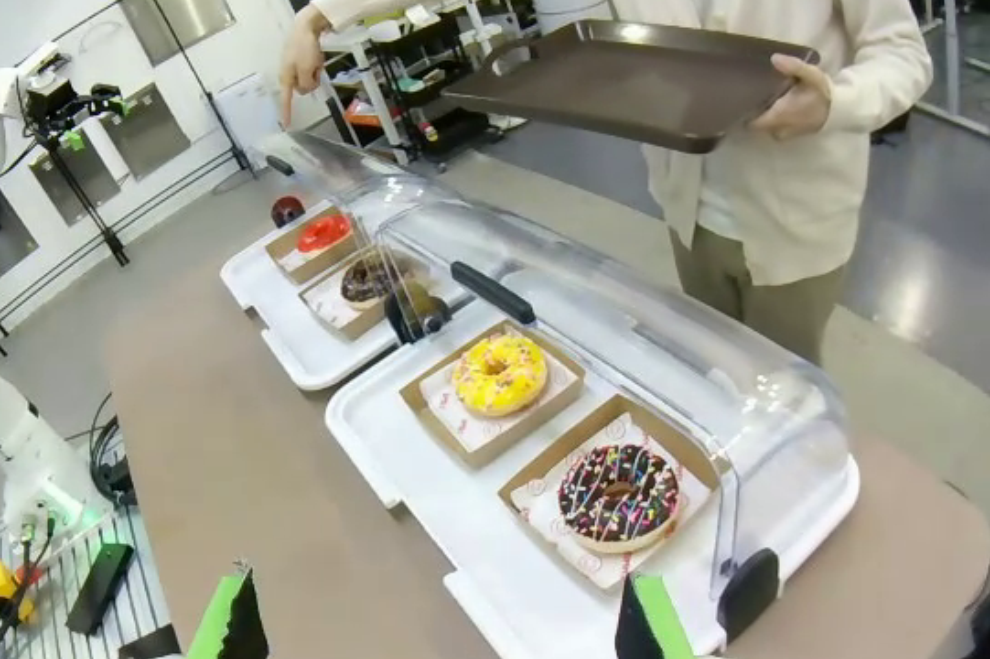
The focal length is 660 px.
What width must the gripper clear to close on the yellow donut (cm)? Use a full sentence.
For the yellow donut, the width is 8.7 cm.
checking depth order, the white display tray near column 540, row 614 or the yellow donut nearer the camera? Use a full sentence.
From the camera's viewpoint, the closer of the white display tray near column 540, row 614 and the yellow donut is the white display tray.
